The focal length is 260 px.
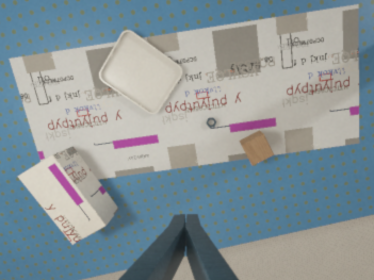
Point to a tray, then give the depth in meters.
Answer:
(140, 72), 0.452 meters

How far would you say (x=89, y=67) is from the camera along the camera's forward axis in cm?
46.1

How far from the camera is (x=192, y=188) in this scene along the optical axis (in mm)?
487

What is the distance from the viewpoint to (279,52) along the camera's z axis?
429 mm

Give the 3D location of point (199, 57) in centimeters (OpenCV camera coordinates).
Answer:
(2.3, -13.5, 44.2)

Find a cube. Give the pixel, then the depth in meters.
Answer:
(256, 147), 0.420 meters

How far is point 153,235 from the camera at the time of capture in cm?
51.1

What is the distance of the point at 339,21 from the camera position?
412mm

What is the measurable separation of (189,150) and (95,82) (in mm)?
196

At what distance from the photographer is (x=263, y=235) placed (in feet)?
1.615

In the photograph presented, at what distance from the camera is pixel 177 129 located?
0.467 m

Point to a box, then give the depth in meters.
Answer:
(70,194), 0.436 meters

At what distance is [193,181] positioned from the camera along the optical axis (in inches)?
19.05

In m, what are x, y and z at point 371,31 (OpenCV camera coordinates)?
(0.300, -0.176, 0.411)

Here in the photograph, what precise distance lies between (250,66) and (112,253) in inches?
17.34
